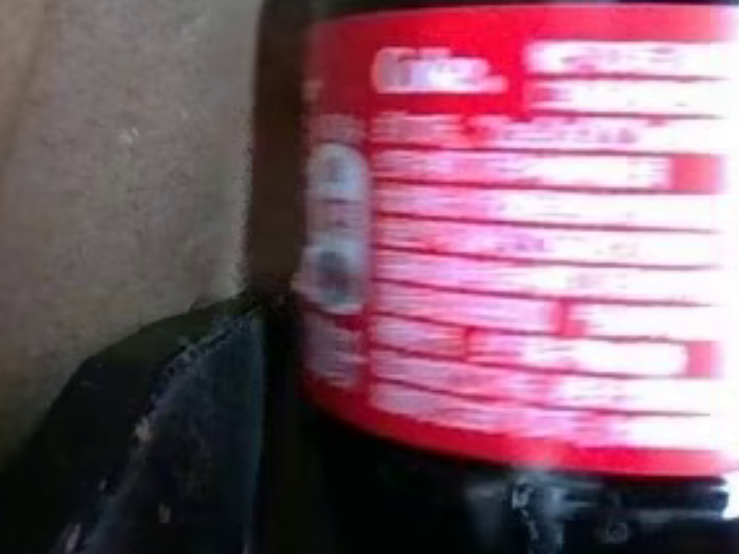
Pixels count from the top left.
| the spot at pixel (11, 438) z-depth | 9 centimeters. |
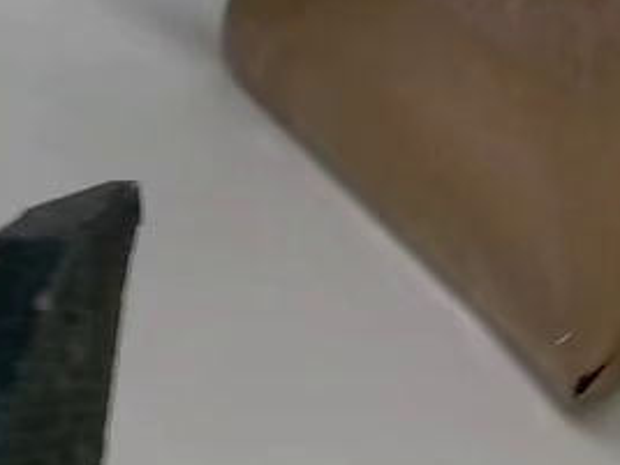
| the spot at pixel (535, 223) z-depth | 27 centimeters. |
